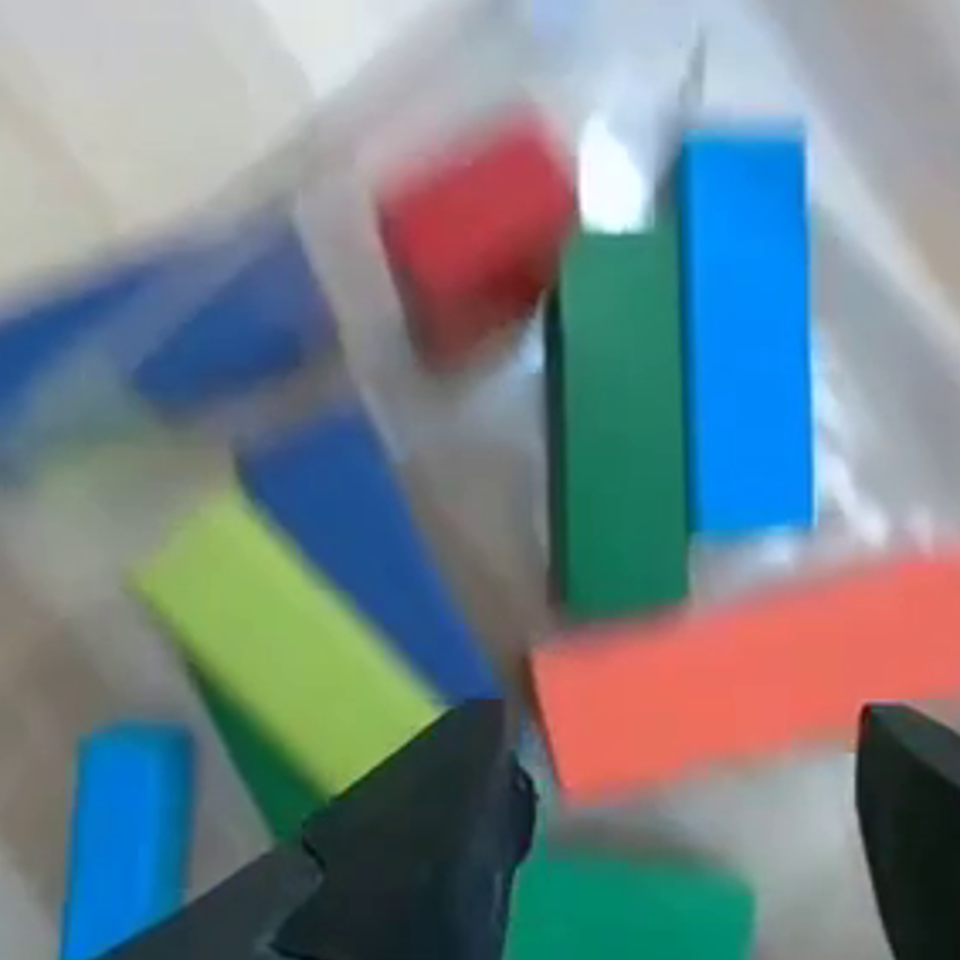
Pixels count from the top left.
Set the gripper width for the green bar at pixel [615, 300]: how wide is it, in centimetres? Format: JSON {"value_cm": 2.5}
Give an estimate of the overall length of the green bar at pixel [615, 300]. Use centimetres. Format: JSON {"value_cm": 7.2}
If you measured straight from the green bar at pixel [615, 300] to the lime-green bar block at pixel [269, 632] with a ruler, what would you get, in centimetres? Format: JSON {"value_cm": 8.8}
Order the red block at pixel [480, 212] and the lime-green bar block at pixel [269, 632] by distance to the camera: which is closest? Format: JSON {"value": "red block"}
